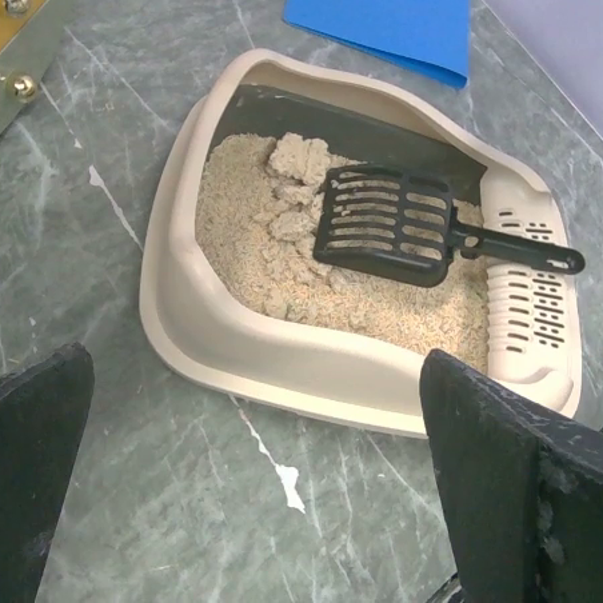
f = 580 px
how far forward must the claw go to be level with the litter box at <164, 303> Approximately 15.6 centimetres
Does the litter box at <164, 303> appear on the left or right relative to the tool tip? Left
